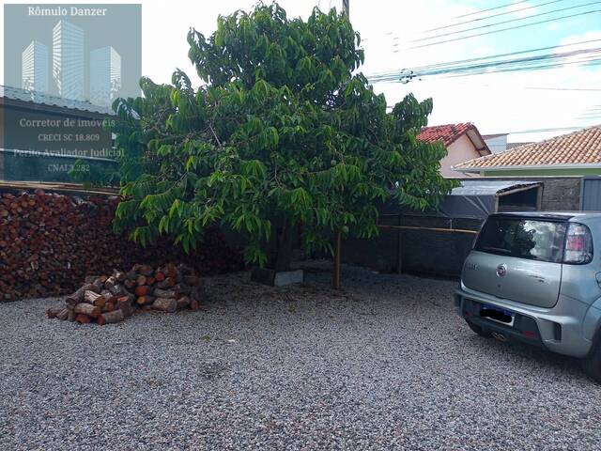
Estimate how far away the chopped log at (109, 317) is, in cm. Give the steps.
Opposite edges: (96, 320), (125, 314)
Real size ≈ 34.9 cm
Size in the image = √((125 − 96)² + (320 − 314)²) = 30 px
Focal length ≈ 440 px
Distance from the camera = focal length × real size / size in the image = 440 × 34.9 / 30 = 511.9 cm
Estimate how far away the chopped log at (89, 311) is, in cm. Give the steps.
Opposite edges: (74, 307), (100, 313)
Real size ≈ 32.0 cm
Size in the image = √((100 − 74)² + (313 − 307)²) = 27 px
Distance from the camera = focal length × real size / size in the image = 440 × 32.0 / 27 = 521.5 cm
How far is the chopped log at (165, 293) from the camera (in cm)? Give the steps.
Opposite edges: (153, 293), (177, 294)
Real size ≈ 33.8 cm
Size in the image = √((177 − 153)² + (294 − 293)²) = 24 px
Distance from the camera = focal length × real size / size in the image = 440 × 33.8 / 24 = 619.7 cm
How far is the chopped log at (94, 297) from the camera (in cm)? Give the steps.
Opposite edges: (83, 294), (104, 302)
Real size ≈ 27.9 cm
Size in the image = √((104 − 83)² + (302 − 294)²) = 22 px
Distance from the camera = focal length × real size / size in the image = 440 × 27.9 / 22 = 558.0 cm
